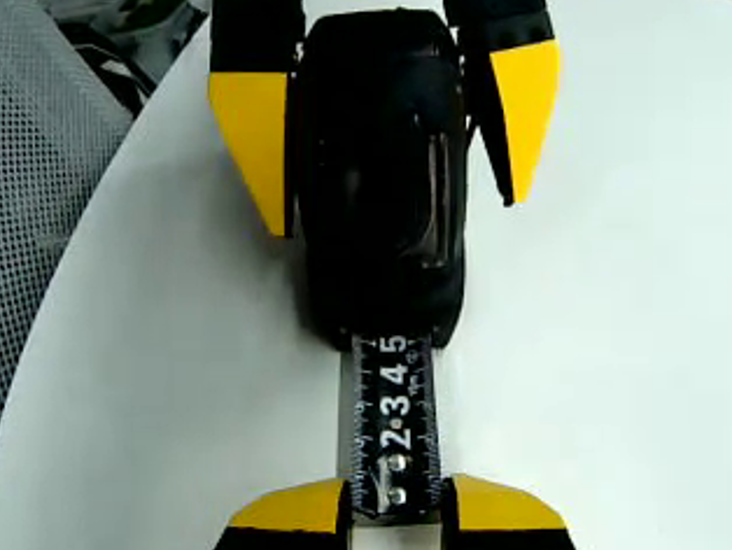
Operator: To grasp the black tape measure, what opening width is needed? Use mm.
Robot: About 23 millimetres
